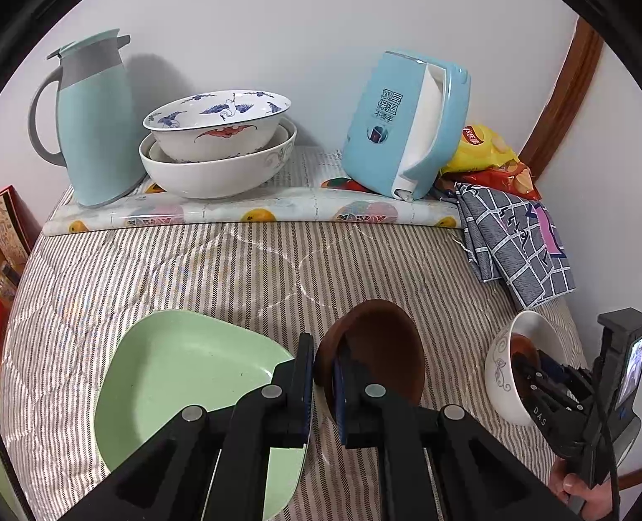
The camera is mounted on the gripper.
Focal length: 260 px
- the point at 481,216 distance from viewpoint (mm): 281
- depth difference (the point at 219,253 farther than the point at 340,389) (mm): 168
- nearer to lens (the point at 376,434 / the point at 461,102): point at 376,434
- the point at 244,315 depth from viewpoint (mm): 214
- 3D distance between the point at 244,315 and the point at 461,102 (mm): 296
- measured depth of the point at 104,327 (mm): 174
